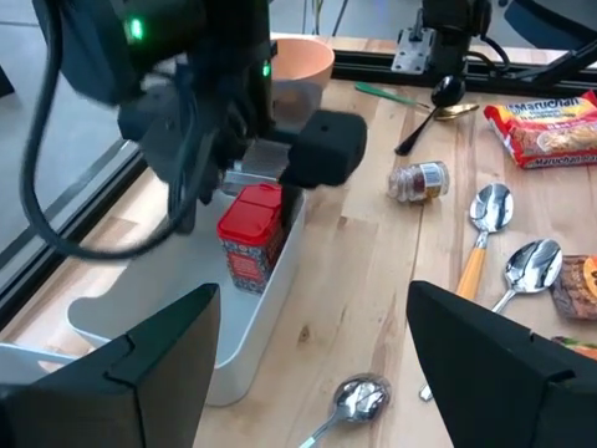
Query: Need the farther of point (35, 96) and point (526, 229) from the camera.
a) point (526, 229)
b) point (35, 96)
Result: b
Query: Determine whether the pale plastic bin at (253, 326) is positioned at a distance of less than 40 centimetres from the camera.
a) Yes
b) No
Result: a
Query: depth check: point (539, 219) vs point (200, 25), which is farther
a) point (539, 219)
b) point (200, 25)
Result: a
Query: For this image, determine the depth of point (455, 186).
a) 96.9 centimetres
b) 24.8 centimetres
c) 49.1 centimetres
d) 12.6 centimetres
Result: c
Query: need distance the pale plastic bin at (253, 326) to point (207, 347)
a) 11.5 centimetres
b) 33.2 centimetres
c) 19.5 centimetres
Result: c
Query: From the camera's viewpoint, is point (207, 347) closer in than point (529, 299)?
a) Yes
b) No
Result: a
Query: Tell me how far it is between point (529, 299) and point (526, 229).
a) 6.4 centimetres
b) 9.3 centimetres
Result: b
